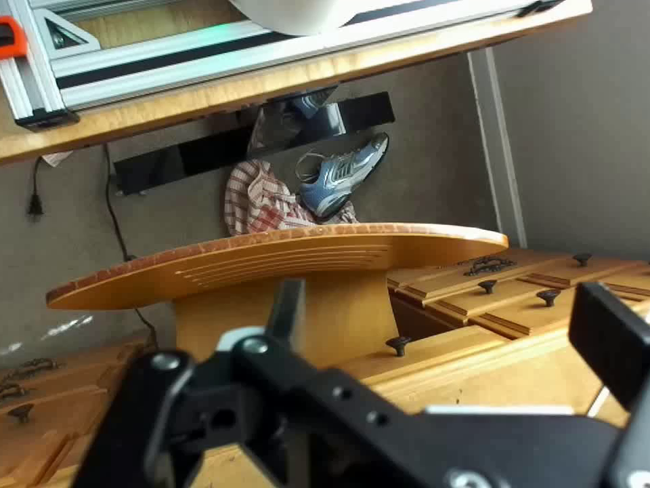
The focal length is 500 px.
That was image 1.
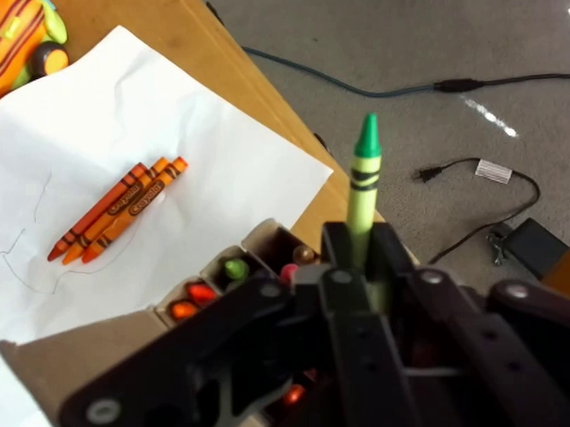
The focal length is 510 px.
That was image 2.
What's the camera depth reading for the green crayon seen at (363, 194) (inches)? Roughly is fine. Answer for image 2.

6 inches.

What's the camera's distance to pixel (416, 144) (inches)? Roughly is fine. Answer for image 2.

44 inches.

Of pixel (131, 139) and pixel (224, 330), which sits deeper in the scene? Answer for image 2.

Pixel (131, 139).

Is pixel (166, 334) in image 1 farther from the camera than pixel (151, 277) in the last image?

Yes.

